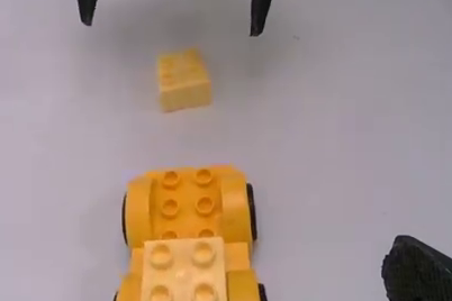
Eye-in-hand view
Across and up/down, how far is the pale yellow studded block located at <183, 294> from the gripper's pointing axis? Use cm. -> right by 1, down by 6
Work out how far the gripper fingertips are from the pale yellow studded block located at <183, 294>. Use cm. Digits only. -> 7
